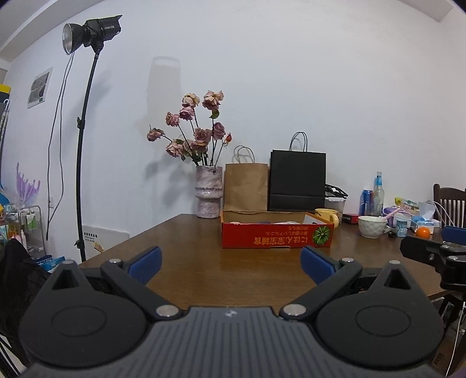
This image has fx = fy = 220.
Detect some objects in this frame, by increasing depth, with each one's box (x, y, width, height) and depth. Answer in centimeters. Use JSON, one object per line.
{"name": "red cardboard box", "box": [220, 210, 114, 38], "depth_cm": 56.6}
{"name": "white bowl", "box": [358, 216, 29, 22], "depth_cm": 64.9}
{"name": "pink artificial flower", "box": [202, 90, 22, 20], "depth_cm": 74.3}
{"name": "yellow mug", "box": [315, 208, 24, 20], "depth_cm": 77.9}
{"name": "pink artificial flower", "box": [179, 106, 16, 15], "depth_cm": 82.4}
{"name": "pink artificial flower", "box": [182, 93, 18, 15], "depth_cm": 84.8}
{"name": "pink artificial flower", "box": [194, 128, 18, 17], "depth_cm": 86.3}
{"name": "pink artificial flower", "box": [166, 140, 19, 18], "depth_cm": 87.1}
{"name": "pink artificial flower", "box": [212, 122, 14, 18], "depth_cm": 87.7}
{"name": "pink artificial flower", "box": [165, 112, 14, 15], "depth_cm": 89.4}
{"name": "pink artificial flower", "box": [147, 128, 18, 14], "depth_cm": 92.8}
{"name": "black paper bag", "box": [268, 133, 58, 78], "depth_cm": 92.9}
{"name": "clear glass bottle", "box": [373, 172, 11, 44], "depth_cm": 93.3}
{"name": "blue can", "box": [359, 190, 14, 25], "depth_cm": 94.3}
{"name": "marble vase", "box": [195, 165, 28, 53], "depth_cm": 96.4}
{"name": "brown paper bag", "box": [224, 146, 45, 65], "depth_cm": 100.2}

